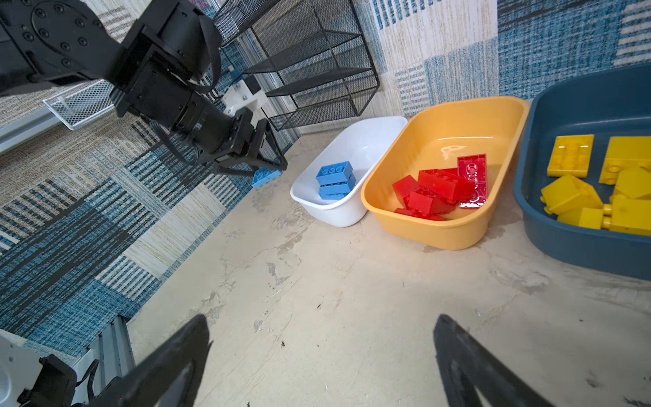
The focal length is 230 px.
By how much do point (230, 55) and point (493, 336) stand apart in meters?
0.86

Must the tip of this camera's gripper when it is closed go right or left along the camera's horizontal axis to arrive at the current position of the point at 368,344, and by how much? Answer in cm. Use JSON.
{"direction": "right", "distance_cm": 5.4}

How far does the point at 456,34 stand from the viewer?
1.425 ft

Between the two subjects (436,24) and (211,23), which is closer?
(211,23)

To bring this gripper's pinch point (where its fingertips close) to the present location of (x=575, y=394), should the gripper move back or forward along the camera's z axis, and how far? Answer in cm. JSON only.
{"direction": "forward", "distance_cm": 7.4}

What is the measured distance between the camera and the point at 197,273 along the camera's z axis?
1.759ft

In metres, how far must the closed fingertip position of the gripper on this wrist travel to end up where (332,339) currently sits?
0.22

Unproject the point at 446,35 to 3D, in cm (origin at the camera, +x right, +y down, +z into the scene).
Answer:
(24.2, -30.1, 44.6)

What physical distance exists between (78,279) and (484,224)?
31.57 inches

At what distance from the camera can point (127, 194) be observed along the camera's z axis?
0.57 meters

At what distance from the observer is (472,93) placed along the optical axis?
48.1 cm

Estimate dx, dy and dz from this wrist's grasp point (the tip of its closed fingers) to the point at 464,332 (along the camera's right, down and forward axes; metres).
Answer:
(0.052, -0.007, -0.013)

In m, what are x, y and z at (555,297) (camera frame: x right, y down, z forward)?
(0.215, 0.083, 0.211)

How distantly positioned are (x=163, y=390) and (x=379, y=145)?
1.691ft

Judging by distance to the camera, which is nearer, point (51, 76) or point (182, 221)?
point (51, 76)

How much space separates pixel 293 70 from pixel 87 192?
0.60 meters

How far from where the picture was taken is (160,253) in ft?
2.08

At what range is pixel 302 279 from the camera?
370 mm

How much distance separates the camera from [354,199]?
0.36 metres

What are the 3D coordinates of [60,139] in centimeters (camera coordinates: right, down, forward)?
(-55.6, -12.2, 48.6)

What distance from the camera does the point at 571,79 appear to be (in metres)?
0.29

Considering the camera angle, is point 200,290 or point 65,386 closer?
point 65,386

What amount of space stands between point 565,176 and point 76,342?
0.94 metres

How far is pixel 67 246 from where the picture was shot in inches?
20.02

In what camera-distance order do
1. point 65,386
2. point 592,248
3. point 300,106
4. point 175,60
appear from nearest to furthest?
point 592,248
point 175,60
point 65,386
point 300,106

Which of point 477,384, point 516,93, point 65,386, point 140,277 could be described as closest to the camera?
point 477,384

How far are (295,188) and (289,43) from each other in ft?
1.42
